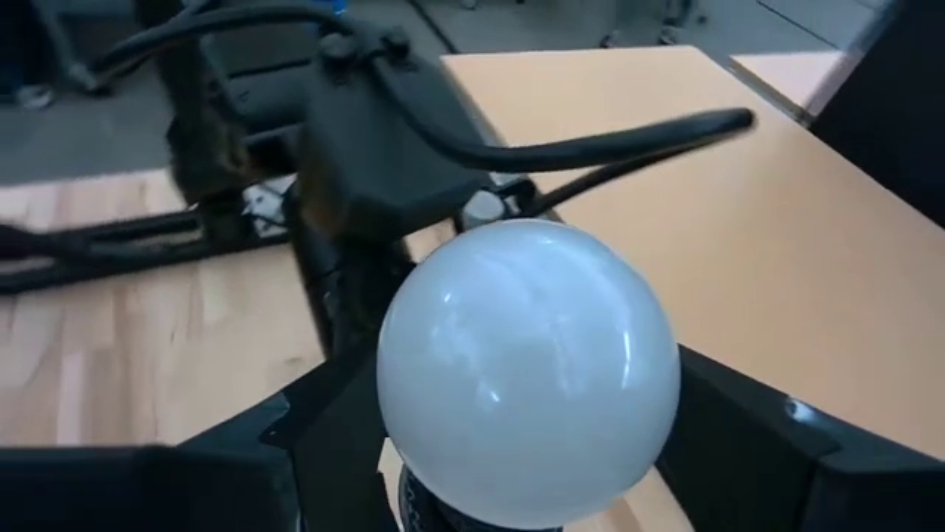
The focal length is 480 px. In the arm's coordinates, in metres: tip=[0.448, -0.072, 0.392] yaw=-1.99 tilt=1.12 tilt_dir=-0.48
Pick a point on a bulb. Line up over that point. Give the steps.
Bulb: at (527, 368)
Going straight down, the gripper lands at: (521, 350)
Error right in the picture ≈ -0.004 m
Error up in the picture ≈ -0.018 m
Picture right, in the arm's axes = (cos(yaw), sin(yaw)) = (cos(-1.99), sin(-1.99)) = (-0.407, -0.913)
Picture up, in the arm's axes = (-sin(yaw), cos(yaw)) = (0.913, -0.407)
Move = error right × picture right + error up × picture up = -0.004 × (-0.407, -0.913) + (-0.018) × (0.913, -0.407) = (-0.015, 0.011) m
Target = tip + move = (0.448, -0.072) + (-0.015, 0.011) = (0.433, -0.061) m
Length of the move = √((-0.015)² + 0.011²) = 0.019 m
Lined up before the move (within 0.02 m)? 0.019 < 0.02, so yes
